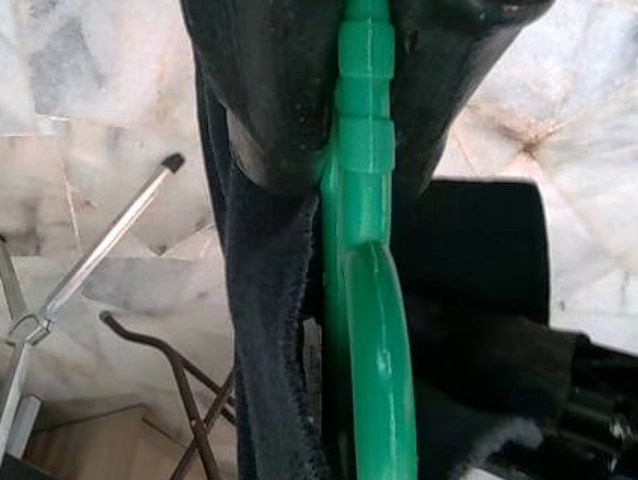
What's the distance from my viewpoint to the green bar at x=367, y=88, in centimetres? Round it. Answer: 6 centimetres
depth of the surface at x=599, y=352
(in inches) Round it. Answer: 6 inches
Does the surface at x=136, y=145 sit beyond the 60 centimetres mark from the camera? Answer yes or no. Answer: Yes
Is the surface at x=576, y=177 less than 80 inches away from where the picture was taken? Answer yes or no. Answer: Yes
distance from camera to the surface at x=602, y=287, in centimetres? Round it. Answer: 125 centimetres
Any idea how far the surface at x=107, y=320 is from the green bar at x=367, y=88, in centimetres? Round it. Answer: 134 centimetres
